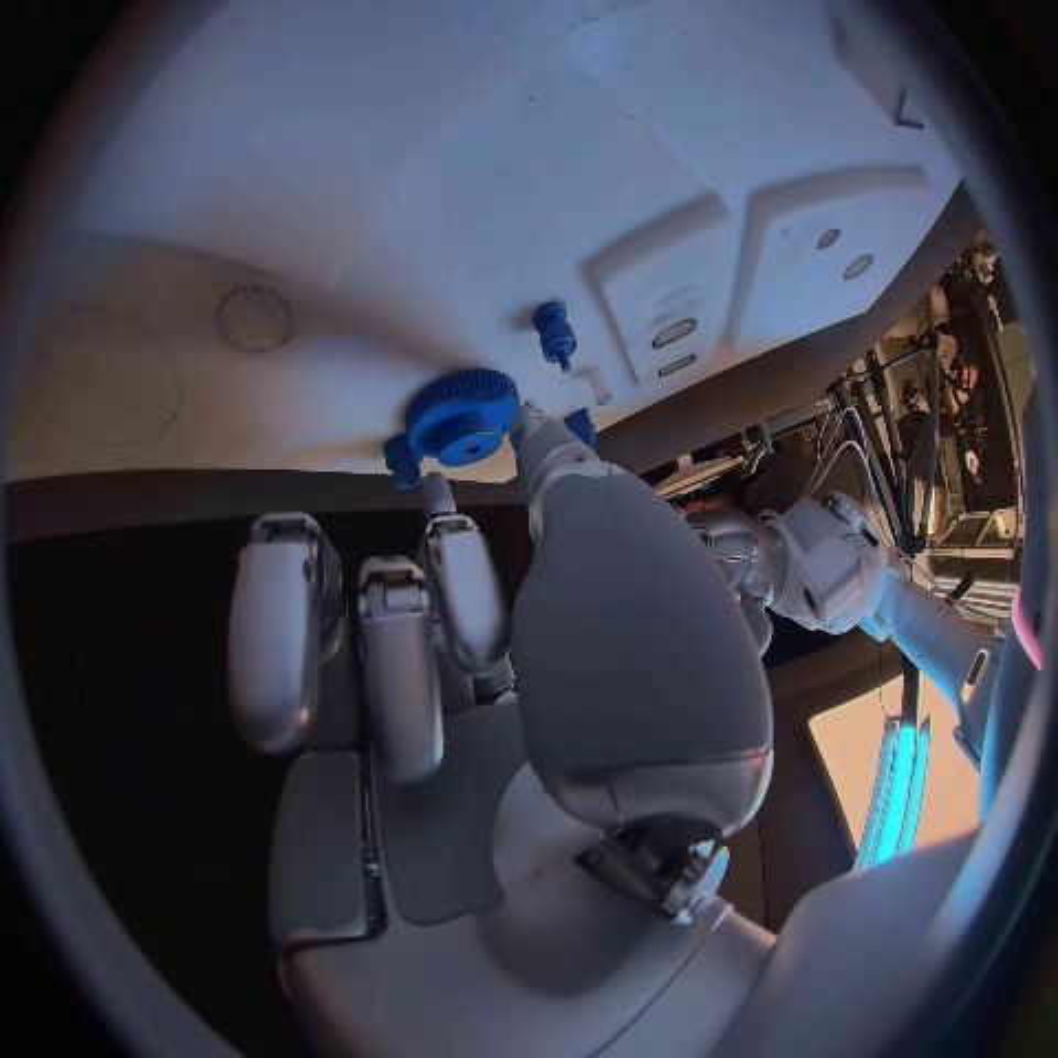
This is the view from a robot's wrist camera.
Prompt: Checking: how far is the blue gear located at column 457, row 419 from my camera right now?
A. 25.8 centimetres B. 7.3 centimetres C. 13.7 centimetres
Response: C

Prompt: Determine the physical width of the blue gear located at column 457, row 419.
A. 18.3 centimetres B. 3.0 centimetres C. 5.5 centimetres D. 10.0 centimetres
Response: C

